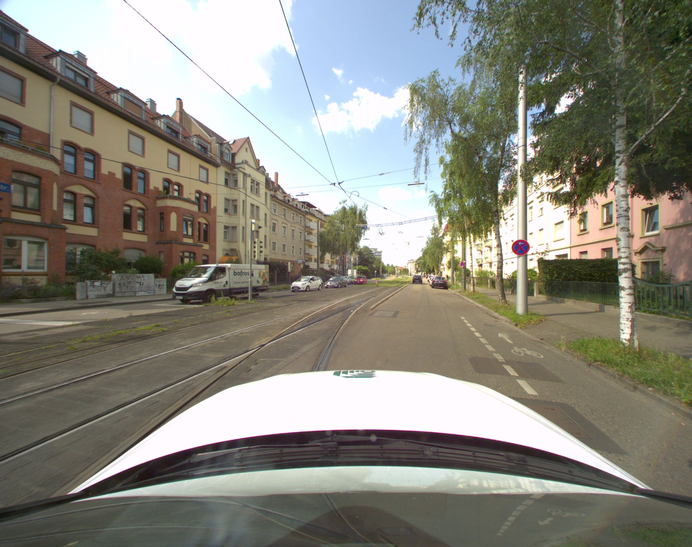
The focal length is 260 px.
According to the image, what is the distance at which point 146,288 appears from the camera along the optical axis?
17.3m

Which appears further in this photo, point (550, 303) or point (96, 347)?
point (550, 303)

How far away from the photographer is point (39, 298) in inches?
520

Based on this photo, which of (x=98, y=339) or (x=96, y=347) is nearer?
(x=96, y=347)

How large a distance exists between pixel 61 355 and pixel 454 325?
30.2 ft

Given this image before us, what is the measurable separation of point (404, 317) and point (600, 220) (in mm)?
20416

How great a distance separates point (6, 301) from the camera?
41.8 feet

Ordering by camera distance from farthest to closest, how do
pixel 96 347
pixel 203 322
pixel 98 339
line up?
1. pixel 203 322
2. pixel 98 339
3. pixel 96 347

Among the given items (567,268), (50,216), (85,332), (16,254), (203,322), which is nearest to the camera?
(85,332)

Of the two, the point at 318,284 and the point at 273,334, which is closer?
the point at 273,334

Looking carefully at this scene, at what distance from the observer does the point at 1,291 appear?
502 inches

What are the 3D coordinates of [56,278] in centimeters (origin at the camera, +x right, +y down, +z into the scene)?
(-1767, 36, 1552)

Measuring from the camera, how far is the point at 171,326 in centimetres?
735

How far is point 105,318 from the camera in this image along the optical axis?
9112mm

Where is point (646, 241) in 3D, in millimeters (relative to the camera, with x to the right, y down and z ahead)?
(17526, -1807, 15361)

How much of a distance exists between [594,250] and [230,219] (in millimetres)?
37209

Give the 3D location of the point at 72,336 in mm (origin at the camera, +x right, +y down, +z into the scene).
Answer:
(-6746, 1540, 6272)

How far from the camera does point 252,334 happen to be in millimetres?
6424

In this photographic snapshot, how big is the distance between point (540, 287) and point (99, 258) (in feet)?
96.1

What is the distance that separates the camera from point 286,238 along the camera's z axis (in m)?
47.2

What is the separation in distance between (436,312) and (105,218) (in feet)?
83.9

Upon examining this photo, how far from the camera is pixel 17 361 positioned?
14.7 feet

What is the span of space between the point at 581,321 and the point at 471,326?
11.8 feet
